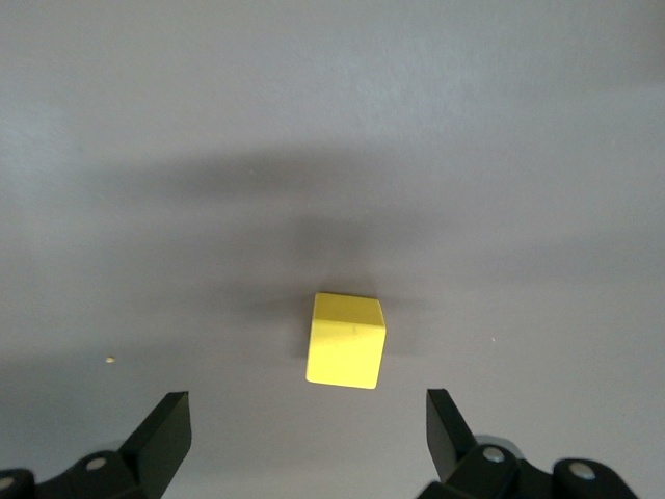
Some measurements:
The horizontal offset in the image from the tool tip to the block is 2 centimeters to the right.
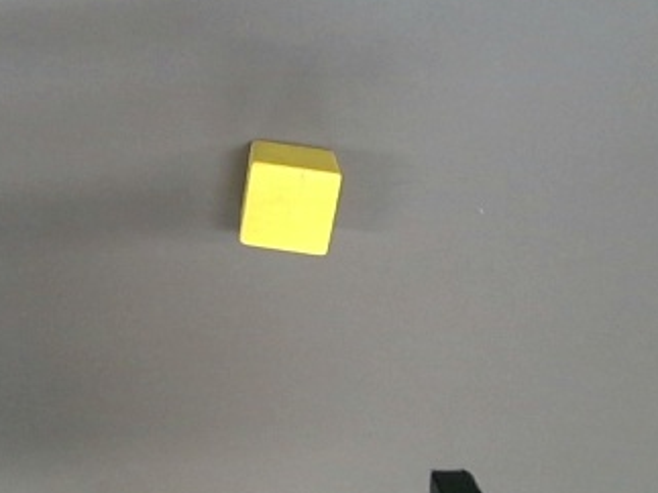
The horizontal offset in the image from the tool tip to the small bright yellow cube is 3 centimeters to the right.
